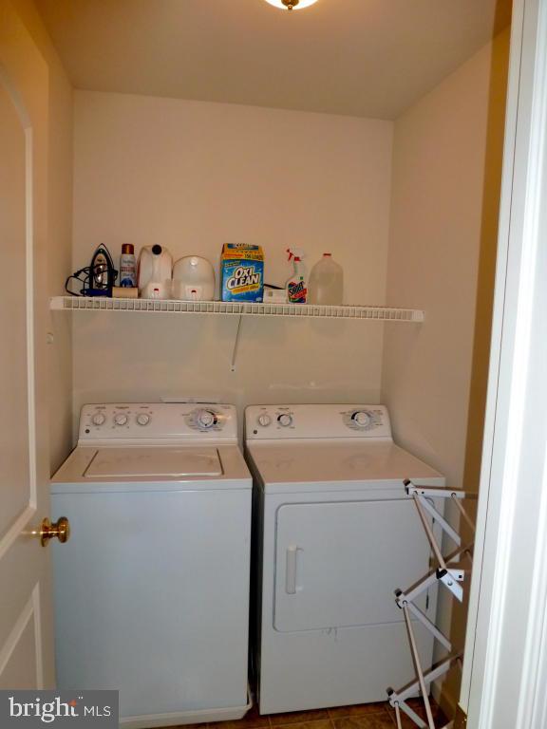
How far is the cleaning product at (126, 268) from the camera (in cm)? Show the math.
Edge pixels: (128, 243), (128, 288)
True span: about 18.7 cm
Apparent span = 288 - 243 = 45 px
Focal length: about 510 px
Depth = focal length * true span / apparent span = 510 * 18.7 / 45 = 211.9 cm
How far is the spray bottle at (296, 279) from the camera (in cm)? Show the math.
Edge pixels: (294, 251), (294, 303)
True span: about 22.8 cm
Apparent span = 303 - 251 = 52 px
Depth = focal length * true span / apparent span = 510 * 22.8 / 52 = 223.6 cm
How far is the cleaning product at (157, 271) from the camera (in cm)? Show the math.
Edge pixels: (156, 243), (153, 299)
True span: about 23.3 cm
Apparent span = sqrt((156 - 153)^2 + (299 - 243)^2) = 56 px
Depth = focal length * true span / apparent span = 510 * 23.3 / 56 = 212.2 cm
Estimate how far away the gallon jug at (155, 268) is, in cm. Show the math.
Edge pixels: (156, 243), (153, 299)
True span: about 23.3 cm
Apparent span = sqrt((156 - 153)^2 + (299 - 243)^2) = 56 px
Depth = focal length * true span / apparent span = 510 * 23.3 / 56 = 212.2 cm
